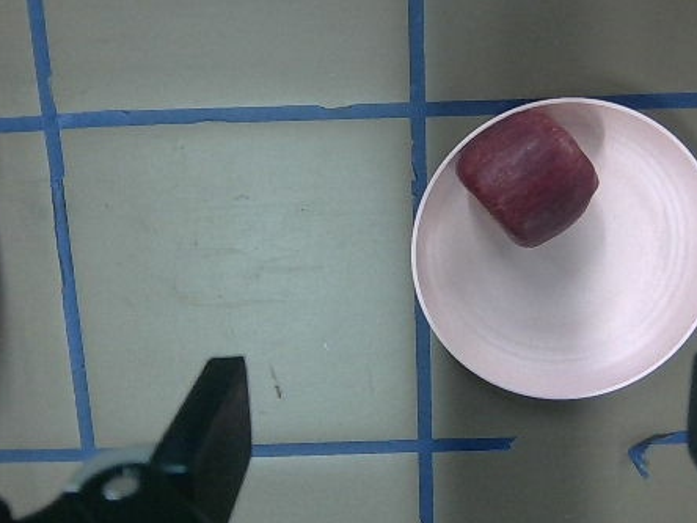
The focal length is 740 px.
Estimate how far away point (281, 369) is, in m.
0.509
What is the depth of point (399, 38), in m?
0.466
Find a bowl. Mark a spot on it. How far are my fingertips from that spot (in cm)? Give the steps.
Where the fingertips would meet: pixel (467, 375), depth: about 15.9 cm
Bowl: pixel (575, 316), depth: about 49.7 cm
Forward = object depth - fingertip depth = 49.7 - 15.9 = 33.8 cm
Right of the fingertips: about 9.7 cm
Down from the fingertips: about 4.2 cm
Total distance = sqrt(forward^2 + right^2 + down^2) = sqrt(33.8^2 + 9.7^2 + 4.2^2) = 35.4 cm
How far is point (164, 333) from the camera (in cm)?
50.3
